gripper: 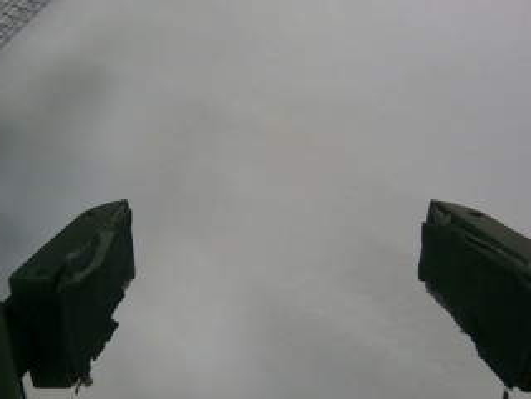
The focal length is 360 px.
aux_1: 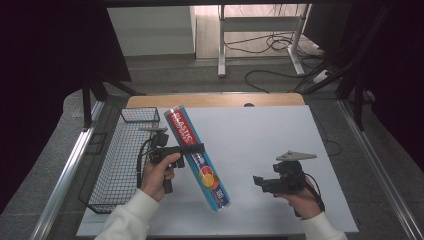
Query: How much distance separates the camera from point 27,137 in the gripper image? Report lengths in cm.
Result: About 27 cm
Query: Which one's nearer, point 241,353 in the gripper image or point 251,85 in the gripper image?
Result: Point 241,353 in the gripper image
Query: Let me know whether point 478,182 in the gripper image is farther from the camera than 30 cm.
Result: No
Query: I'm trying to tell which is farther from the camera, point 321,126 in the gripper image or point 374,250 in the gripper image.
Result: Point 321,126 in the gripper image
